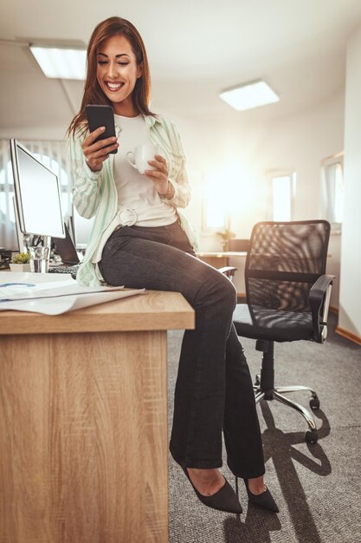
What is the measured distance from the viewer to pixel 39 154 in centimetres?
602

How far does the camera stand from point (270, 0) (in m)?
3.17

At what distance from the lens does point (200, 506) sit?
4.01 feet

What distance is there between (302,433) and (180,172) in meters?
1.32

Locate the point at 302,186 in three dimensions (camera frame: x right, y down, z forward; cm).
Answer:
(179, -124, 550)

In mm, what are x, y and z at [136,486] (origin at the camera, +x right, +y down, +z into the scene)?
(-76, 369, 647)

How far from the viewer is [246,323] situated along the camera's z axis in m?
1.81

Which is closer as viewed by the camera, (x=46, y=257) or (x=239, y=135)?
(x=46, y=257)

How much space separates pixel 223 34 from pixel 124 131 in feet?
10.7

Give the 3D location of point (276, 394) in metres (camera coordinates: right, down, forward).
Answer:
(0.50, 0.64, 1.95)

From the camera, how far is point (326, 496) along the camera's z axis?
128 centimetres

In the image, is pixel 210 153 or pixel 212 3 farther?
pixel 210 153

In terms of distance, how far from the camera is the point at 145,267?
34.4 inches

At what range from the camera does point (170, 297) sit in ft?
2.43

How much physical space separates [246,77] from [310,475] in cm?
445

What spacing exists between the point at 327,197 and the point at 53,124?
14.2 feet

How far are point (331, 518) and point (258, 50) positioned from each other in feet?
13.7

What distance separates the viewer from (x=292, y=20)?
11.3ft

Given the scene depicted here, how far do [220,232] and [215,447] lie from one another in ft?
18.2

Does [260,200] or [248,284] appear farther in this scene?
[260,200]

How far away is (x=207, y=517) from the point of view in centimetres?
116

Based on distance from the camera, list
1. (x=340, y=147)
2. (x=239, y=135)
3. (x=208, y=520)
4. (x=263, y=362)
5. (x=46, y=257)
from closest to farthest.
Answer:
1. (x=208, y=520)
2. (x=46, y=257)
3. (x=263, y=362)
4. (x=340, y=147)
5. (x=239, y=135)

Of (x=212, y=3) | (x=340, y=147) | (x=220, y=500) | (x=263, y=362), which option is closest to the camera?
(x=220, y=500)
